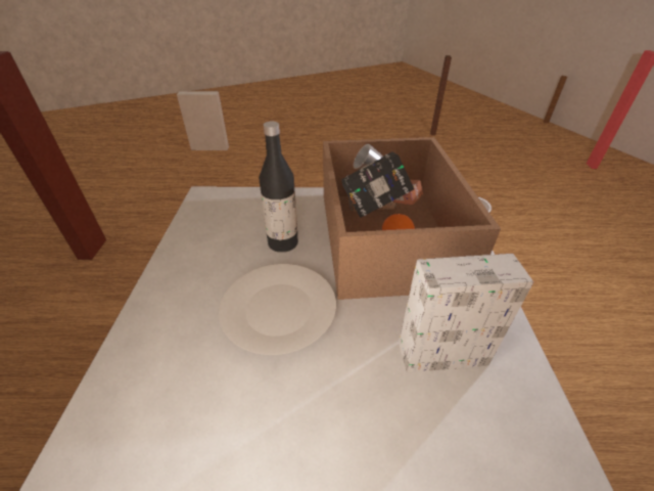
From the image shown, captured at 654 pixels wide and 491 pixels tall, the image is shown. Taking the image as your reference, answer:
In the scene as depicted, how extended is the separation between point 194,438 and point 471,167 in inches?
94.55

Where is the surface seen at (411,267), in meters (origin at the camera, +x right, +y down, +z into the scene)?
(0.167, 0.043, 0.715)

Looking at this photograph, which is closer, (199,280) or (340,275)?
(340,275)

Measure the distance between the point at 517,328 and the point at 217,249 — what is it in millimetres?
681

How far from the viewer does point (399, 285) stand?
0.75 m

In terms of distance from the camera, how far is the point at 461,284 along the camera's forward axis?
0.50 metres

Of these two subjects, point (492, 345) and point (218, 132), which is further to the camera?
point (218, 132)

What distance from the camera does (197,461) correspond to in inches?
20.71

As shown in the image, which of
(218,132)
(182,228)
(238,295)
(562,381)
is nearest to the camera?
(238,295)

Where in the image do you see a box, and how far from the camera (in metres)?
(377,184), 0.750 metres

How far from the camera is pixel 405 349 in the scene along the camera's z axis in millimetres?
634

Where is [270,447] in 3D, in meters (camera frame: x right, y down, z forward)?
(-0.085, 0.302, 0.541)

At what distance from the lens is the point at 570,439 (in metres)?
0.55

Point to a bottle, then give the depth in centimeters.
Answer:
(278, 194), 76.8 centimeters

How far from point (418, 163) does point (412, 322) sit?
562 mm

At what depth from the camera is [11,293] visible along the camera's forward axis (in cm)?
159.6

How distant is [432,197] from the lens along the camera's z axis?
0.97 m

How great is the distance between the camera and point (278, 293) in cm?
76.9

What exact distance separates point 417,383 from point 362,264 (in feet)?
0.76
